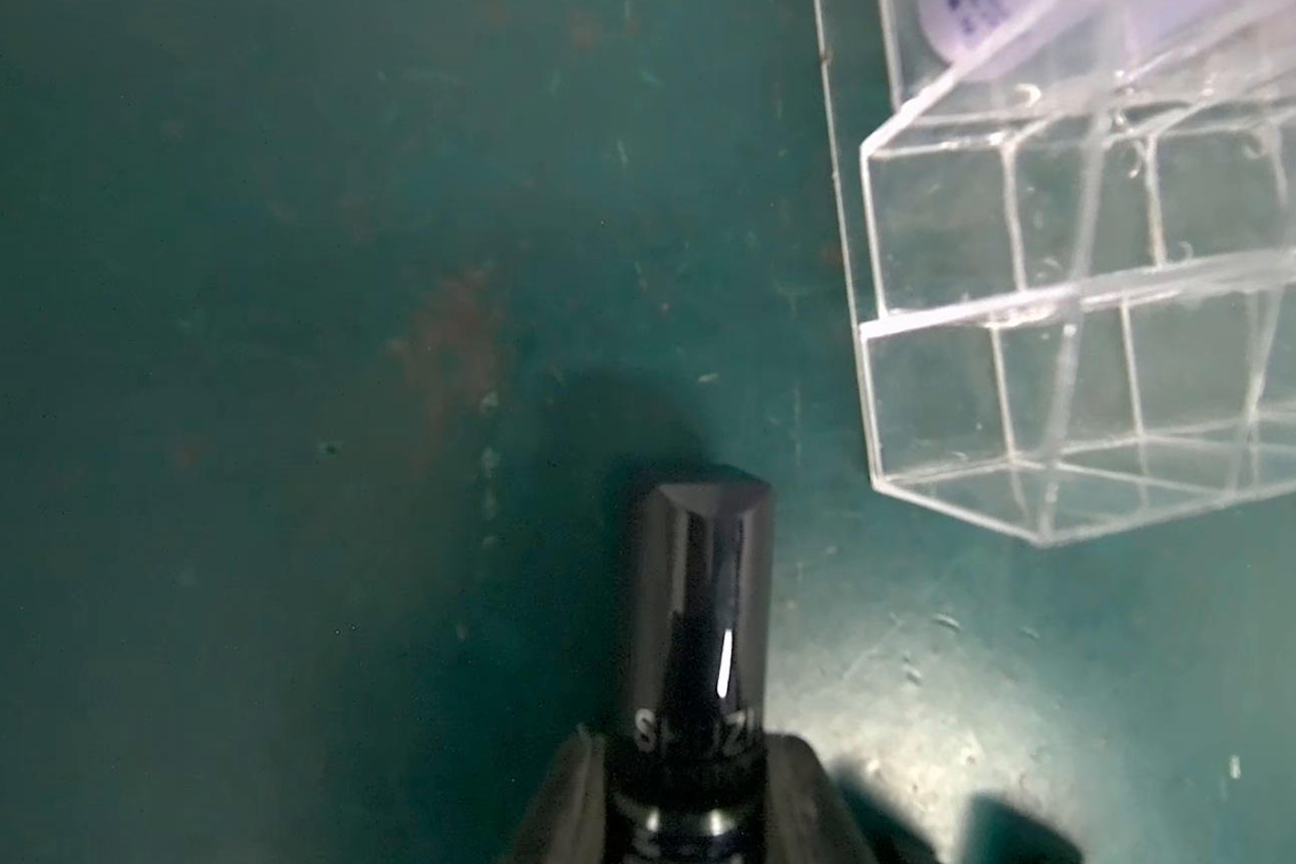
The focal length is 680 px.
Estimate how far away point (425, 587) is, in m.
0.089
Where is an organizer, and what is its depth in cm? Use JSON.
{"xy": [1163, 217], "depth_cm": 11.3}
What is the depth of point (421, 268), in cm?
8.8
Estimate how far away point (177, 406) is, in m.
0.083
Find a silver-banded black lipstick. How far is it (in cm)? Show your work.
Pixel: (688, 740)
Edge pixels: (610, 740), (763, 744)
Apparent size = sqrt((763 - 610)^2 + (744 - 740)^2) = 153 px
Real size: about 1.9 cm
Depth = focal length * real size / apparent size = 680 * 1.9 / 153 = 8.4 cm
